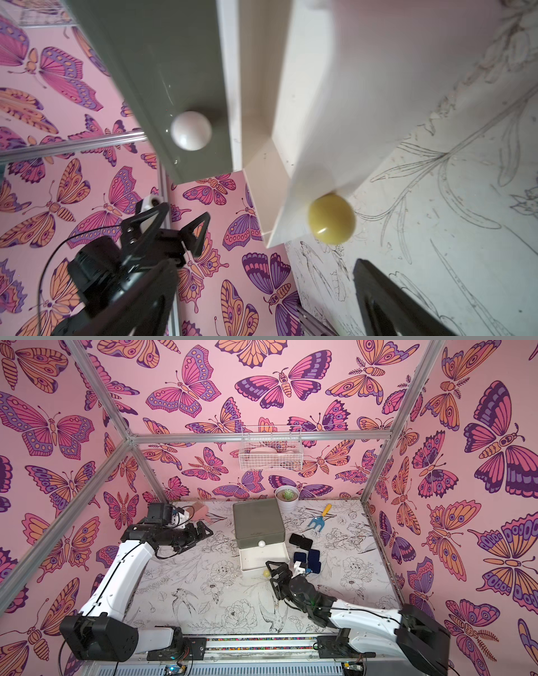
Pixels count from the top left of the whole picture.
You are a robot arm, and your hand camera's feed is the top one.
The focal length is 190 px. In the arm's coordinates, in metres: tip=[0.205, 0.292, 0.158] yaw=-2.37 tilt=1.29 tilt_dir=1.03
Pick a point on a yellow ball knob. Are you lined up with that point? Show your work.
Yellow ball knob: pixel (331, 217)
Spot straight below the gripper: (480, 201)
Offset right in the picture: about -0.012 m
Offset up in the picture: about 0.010 m (measured parallel to the ground, though from here the point appears below the landing spot)
Picture right, in the arm's axes = (cos(yaw), sin(yaw)) = (cos(-2.37), sin(-2.37)) = (-0.717, -0.697)
Picture up, in the arm's axes = (-sin(yaw), cos(yaw)) = (0.697, -0.717)
Move = offset right * picture right + offset up * picture up = -0.012 * (-0.717, -0.697) + 0.010 * (0.697, -0.717) = (0.016, 0.001) m
Goal = tip + move = (0.205, 0.292) + (0.016, 0.001) = (0.221, 0.293) m
Distance to move = sqrt(0.016^2 + 0.001^2) = 0.016 m
Lined up (within 0.02 m)? 0.016 < 0.02, so yes
